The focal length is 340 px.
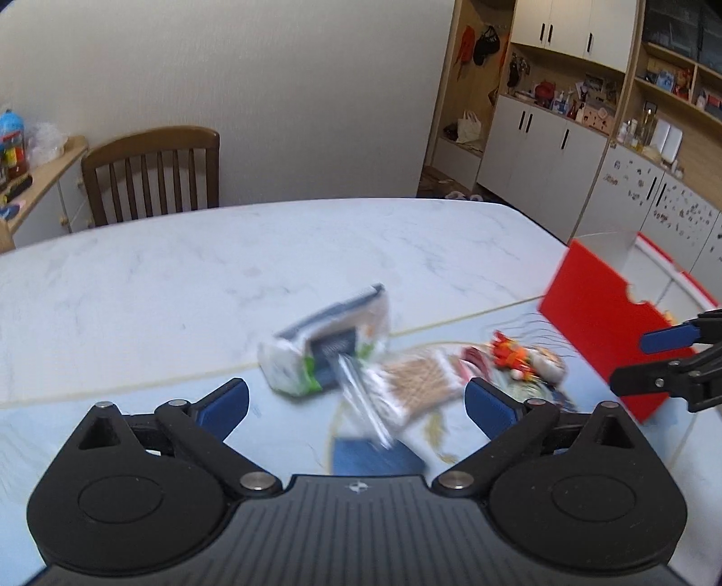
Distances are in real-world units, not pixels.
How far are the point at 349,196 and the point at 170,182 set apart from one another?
700 mm

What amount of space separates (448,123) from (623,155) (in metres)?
1.780

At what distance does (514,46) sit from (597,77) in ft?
2.243

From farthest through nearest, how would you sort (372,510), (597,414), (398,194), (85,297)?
(398,194), (85,297), (597,414), (372,510)

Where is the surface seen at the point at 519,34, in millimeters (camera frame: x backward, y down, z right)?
(-1686, -1972, 1192)

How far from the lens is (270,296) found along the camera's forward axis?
1.136 ft

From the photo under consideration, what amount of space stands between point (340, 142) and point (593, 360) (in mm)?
1115

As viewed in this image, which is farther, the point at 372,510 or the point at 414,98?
the point at 414,98

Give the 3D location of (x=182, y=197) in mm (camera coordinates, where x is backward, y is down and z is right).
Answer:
(-969, -342, -576)

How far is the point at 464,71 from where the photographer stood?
8.051 feet

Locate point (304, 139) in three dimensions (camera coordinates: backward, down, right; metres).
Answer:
(-1.091, -0.570, -0.187)

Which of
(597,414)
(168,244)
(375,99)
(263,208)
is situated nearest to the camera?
(597,414)

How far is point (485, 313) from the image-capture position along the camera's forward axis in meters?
0.371

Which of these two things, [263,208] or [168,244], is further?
[263,208]

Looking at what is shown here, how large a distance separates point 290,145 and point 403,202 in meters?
0.701

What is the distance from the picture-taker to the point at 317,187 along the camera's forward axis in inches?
48.71

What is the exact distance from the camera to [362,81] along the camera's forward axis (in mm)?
1024

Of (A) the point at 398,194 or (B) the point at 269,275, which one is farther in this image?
(A) the point at 398,194

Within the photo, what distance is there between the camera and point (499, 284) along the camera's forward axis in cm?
42.3

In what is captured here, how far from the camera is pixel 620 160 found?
1409 millimetres

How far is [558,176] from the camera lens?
6.114ft

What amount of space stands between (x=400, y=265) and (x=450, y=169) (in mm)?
2818

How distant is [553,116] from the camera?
174.8cm
